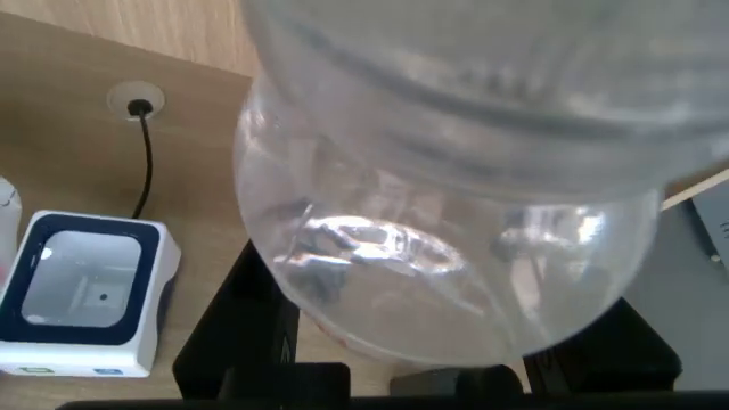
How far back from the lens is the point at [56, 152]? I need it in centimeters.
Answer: ~36.8 cm
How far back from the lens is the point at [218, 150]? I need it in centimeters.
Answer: ~42.7 cm
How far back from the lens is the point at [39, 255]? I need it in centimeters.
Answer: ~27.1 cm
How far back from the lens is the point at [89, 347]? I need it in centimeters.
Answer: ~25.8 cm
